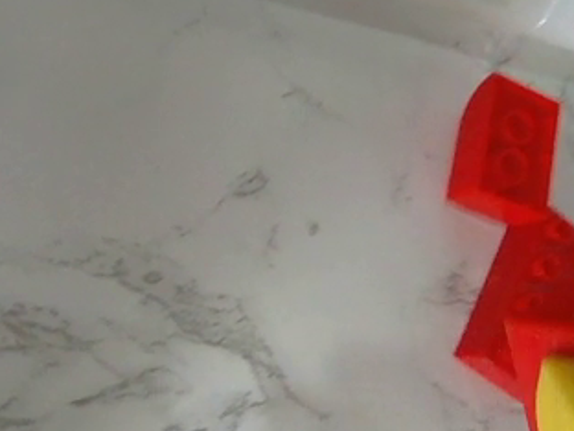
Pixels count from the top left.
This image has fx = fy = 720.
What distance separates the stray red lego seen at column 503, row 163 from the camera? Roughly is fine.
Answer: 26 cm
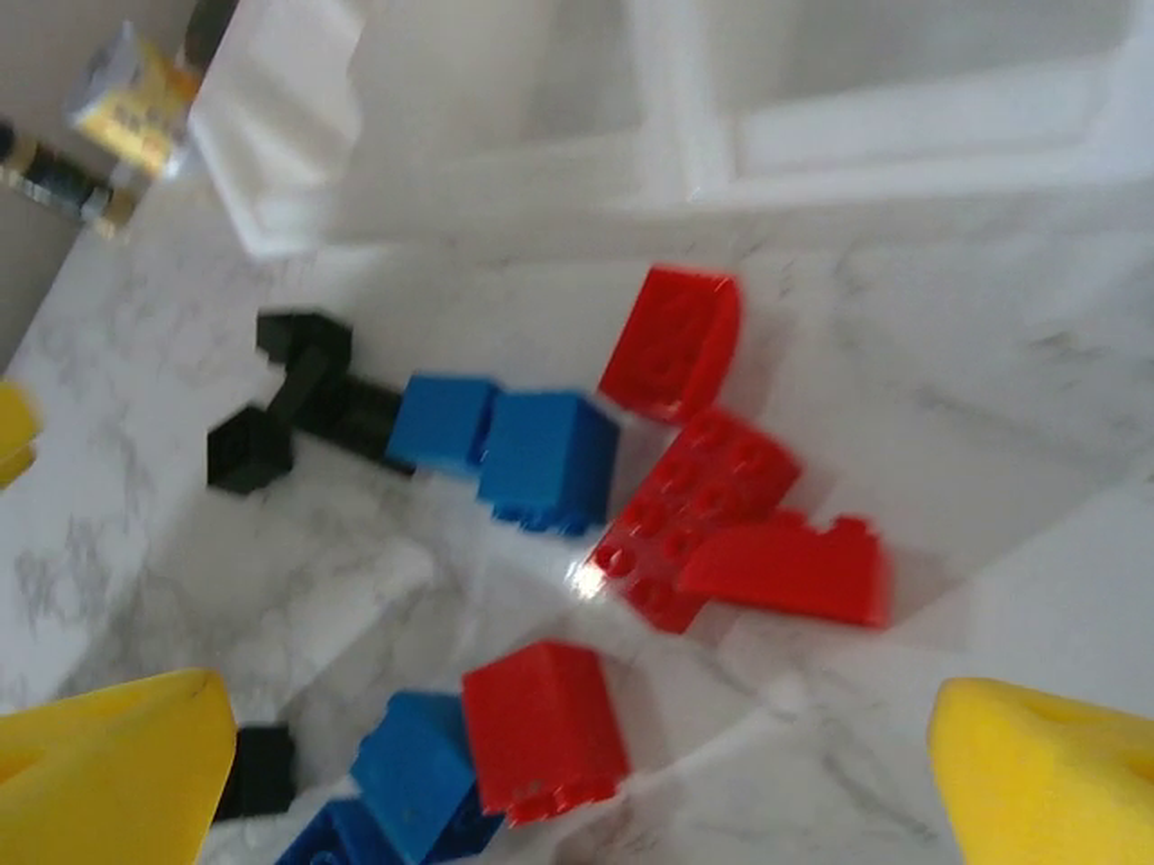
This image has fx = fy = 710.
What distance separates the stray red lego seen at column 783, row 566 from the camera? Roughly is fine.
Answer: 17 cm
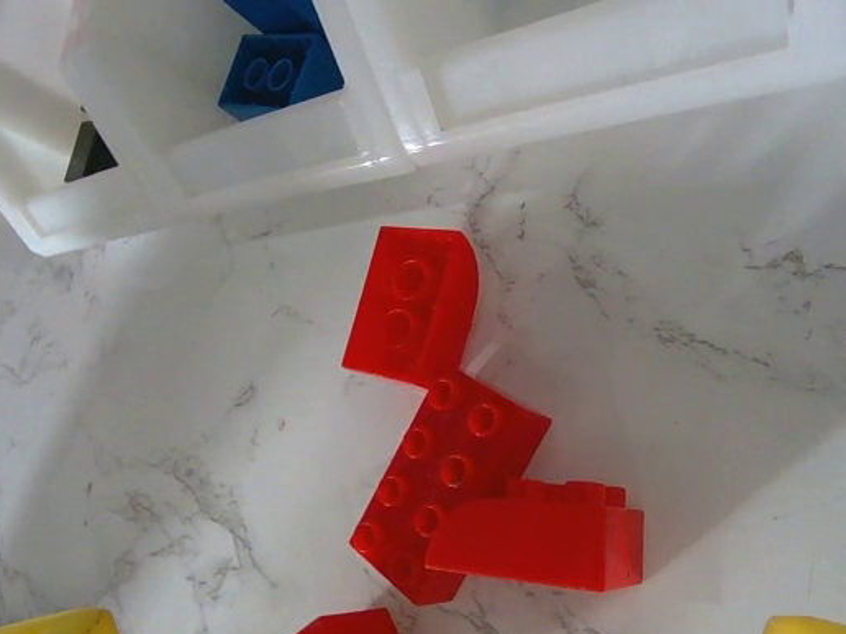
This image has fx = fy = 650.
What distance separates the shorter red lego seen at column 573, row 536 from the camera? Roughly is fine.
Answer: 15 cm
